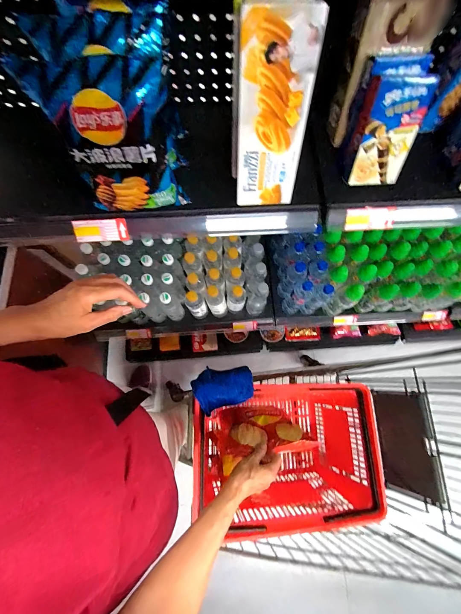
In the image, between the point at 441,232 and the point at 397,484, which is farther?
the point at 441,232

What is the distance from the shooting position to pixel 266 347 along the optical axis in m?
1.34

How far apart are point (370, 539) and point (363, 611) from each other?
109.7 cm

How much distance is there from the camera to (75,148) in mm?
343

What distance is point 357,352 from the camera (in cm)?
134.5

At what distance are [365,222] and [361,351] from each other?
1008 mm

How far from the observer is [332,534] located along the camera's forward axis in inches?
26.77

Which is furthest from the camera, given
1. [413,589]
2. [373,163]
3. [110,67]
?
[413,589]

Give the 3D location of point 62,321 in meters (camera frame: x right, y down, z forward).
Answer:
(-0.226, 0.019, 0.353)

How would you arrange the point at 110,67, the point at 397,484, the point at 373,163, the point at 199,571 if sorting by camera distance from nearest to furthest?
the point at 110,67 < the point at 199,571 < the point at 373,163 < the point at 397,484

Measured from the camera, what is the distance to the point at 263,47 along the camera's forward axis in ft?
0.99

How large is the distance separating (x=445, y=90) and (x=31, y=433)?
77.2 centimetres

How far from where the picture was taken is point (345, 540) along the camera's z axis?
0.66 meters

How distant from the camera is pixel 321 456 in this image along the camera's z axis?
0.89 m

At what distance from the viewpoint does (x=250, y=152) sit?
395 mm

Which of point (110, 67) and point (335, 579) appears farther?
point (335, 579)

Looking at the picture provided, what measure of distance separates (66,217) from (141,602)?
3.008 feet

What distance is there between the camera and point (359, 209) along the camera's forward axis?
490mm

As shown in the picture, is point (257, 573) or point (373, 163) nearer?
point (373, 163)

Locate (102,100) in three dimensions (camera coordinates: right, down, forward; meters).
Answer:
(-0.149, -0.240, 0.305)

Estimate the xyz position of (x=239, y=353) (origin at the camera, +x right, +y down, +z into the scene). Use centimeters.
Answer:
(4.8, 24.2, 136.1)

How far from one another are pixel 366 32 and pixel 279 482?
1.04 metres

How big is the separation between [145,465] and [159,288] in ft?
2.03
